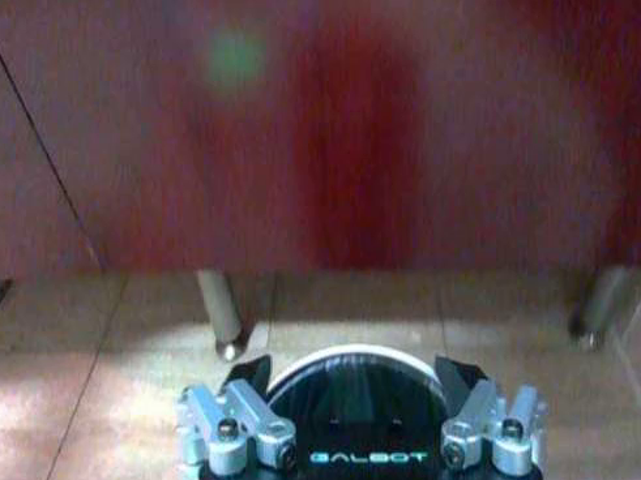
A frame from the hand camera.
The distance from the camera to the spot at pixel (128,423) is 66 cm.
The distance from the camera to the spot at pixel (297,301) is 77 cm.
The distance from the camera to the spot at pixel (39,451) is 65 cm.
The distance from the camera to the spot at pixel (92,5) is 39 cm.
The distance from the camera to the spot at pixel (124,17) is 39 cm.
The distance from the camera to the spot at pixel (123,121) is 46 cm.
